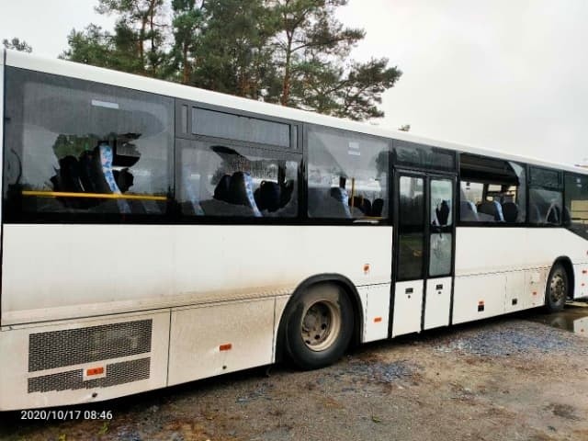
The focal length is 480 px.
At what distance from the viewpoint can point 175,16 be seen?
65.2ft

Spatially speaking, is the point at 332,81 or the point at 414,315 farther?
the point at 332,81

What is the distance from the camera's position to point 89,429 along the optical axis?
13.4 ft

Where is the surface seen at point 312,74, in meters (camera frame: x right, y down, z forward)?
(0.83, -6.45, 21.22)

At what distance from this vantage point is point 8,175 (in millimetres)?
3607

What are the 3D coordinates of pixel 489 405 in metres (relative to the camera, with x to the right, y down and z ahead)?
(2.00, 1.89, 4.90)

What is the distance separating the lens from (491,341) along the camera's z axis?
738cm

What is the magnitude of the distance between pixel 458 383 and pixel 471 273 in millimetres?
2506

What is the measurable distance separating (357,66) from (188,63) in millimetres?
8008

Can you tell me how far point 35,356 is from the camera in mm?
3717

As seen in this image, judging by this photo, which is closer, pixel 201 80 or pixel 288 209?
pixel 288 209

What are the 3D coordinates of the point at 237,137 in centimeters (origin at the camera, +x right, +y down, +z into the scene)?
(-58, -86, 495)

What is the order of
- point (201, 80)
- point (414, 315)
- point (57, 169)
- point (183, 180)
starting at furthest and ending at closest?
1. point (201, 80)
2. point (414, 315)
3. point (183, 180)
4. point (57, 169)

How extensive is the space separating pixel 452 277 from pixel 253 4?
1618 centimetres

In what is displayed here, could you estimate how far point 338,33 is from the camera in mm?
22656

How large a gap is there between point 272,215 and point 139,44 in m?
18.2

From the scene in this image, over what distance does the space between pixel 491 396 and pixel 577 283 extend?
6399 mm

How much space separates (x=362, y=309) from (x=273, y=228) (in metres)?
1.73

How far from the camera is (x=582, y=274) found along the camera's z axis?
10.3 metres

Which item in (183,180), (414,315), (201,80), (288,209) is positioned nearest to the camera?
(183,180)

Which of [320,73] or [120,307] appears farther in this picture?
[320,73]

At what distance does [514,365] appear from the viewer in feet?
20.5

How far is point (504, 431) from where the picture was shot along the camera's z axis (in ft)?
14.2
